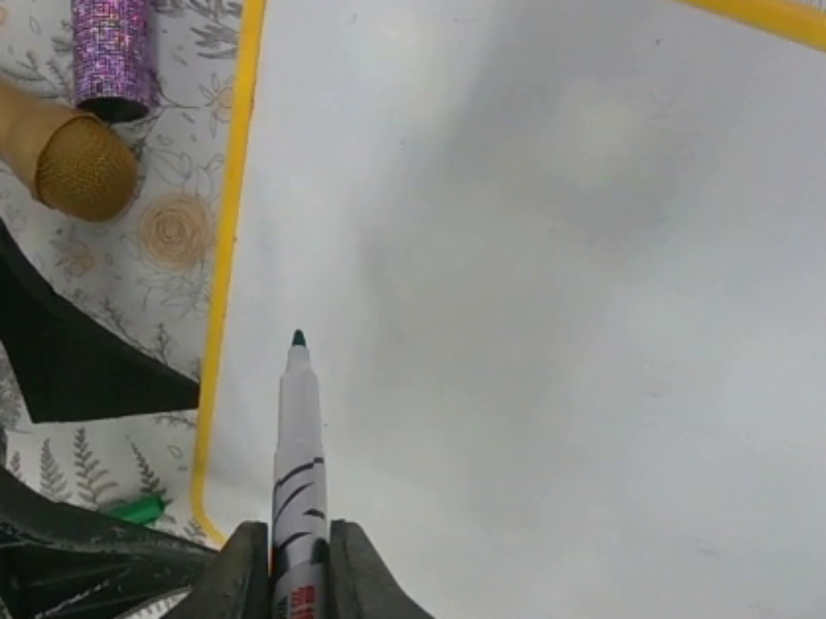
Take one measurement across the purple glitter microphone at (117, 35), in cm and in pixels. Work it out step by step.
Physical span ≈ 3.6 cm
Endpoints: (74, 37), (151, 34)
Span in pixels = √((151 - 74)² + (37 - 34)²) = 77 px
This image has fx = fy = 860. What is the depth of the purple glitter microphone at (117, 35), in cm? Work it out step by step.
Depth = focal length × physical span / span in pixels = 860 × 3.6 / 77 = 40.2 cm
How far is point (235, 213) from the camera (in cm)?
26.4
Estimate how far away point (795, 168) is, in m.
0.190
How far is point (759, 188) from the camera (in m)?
0.196
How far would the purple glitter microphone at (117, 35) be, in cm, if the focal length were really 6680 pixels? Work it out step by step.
Depth = focal length × physical span / span in pixels = 6680 × 3.6 / 77 = 312.3 cm
